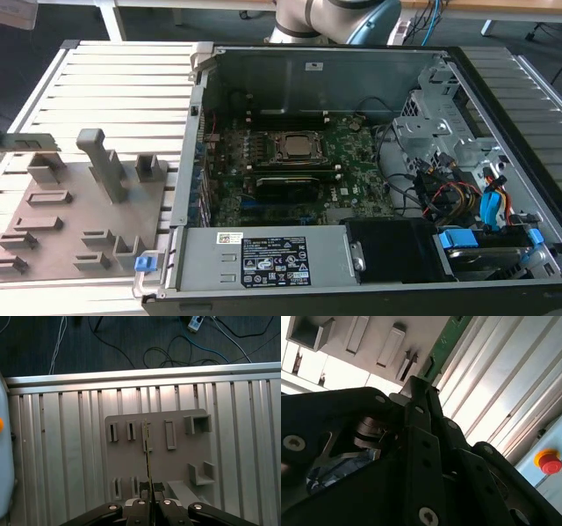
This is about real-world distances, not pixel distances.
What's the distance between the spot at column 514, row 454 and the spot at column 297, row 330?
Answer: 38.1 centimeters
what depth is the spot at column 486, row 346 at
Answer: 33.8 centimeters
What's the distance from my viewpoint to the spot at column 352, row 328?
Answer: 30.3 centimeters
